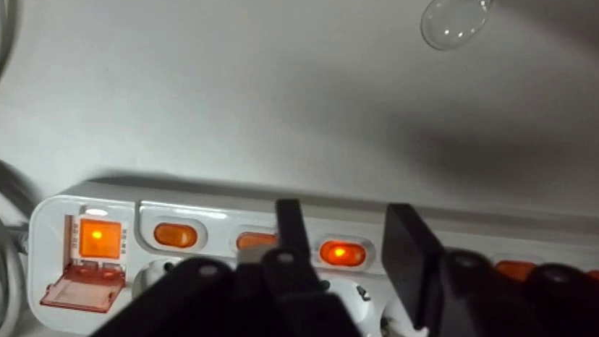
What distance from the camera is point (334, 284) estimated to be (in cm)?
27.4

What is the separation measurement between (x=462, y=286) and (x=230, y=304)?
0.167 feet

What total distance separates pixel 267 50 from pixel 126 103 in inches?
3.26

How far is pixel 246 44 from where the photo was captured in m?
0.28

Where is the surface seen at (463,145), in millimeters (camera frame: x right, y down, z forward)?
(87, -12, 294)

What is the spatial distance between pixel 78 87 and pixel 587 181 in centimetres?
28.0

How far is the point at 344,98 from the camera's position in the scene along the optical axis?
0.29 metres

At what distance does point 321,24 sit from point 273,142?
6.7cm

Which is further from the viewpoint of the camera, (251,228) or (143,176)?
(143,176)

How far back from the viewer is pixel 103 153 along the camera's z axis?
292mm

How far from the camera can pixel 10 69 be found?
0.930 feet

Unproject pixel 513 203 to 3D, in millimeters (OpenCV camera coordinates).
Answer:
(115, 19, 299)

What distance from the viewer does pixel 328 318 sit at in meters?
0.10

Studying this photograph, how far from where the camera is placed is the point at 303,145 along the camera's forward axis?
0.29 m

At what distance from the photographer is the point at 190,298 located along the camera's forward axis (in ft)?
0.35

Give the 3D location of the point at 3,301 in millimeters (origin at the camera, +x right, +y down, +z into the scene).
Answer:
(-161, 73, 275)

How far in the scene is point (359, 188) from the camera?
11.68 inches

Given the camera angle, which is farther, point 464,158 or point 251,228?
point 464,158

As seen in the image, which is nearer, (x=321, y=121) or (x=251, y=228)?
(x=251, y=228)

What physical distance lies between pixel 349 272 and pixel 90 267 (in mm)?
133

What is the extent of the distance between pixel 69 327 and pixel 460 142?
22.7 centimetres
